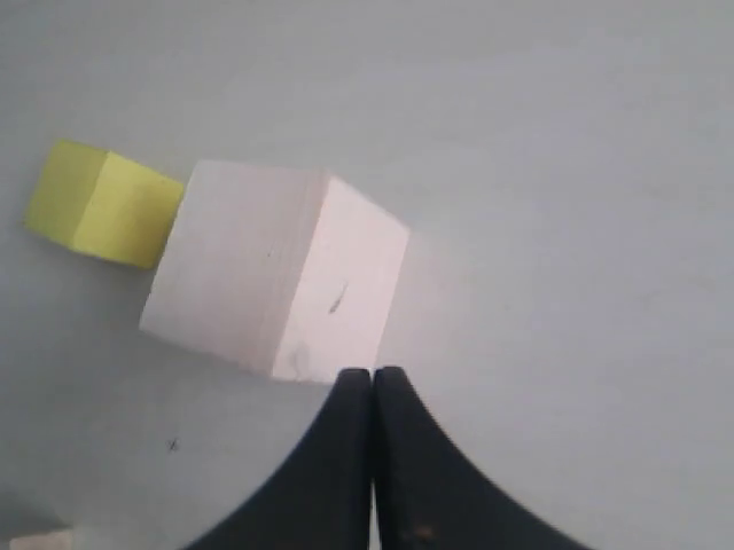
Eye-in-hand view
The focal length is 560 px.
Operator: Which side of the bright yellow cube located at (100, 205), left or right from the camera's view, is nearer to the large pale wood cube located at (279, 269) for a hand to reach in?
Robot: right
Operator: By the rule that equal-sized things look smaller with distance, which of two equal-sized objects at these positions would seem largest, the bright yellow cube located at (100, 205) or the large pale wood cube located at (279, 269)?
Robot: the large pale wood cube
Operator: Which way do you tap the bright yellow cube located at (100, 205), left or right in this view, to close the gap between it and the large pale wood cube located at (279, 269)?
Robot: right
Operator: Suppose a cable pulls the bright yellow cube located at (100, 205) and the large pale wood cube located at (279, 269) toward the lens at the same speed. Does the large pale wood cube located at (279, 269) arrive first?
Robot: yes
